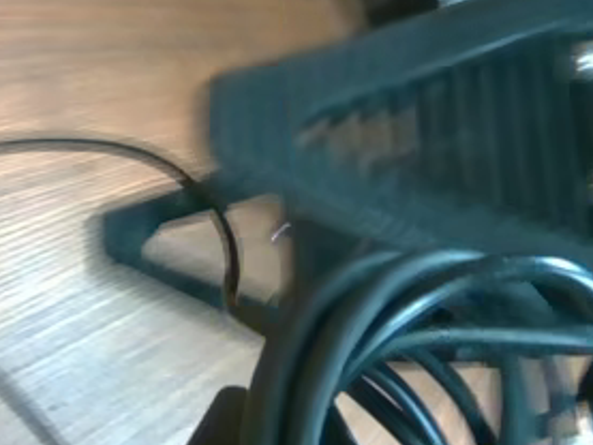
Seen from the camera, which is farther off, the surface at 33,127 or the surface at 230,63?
the surface at 230,63
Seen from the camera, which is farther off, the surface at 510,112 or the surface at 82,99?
the surface at 82,99
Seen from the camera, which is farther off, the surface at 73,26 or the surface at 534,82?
the surface at 73,26
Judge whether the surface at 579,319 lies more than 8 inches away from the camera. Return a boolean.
false
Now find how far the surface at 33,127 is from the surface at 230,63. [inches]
approx. 6.8 inches
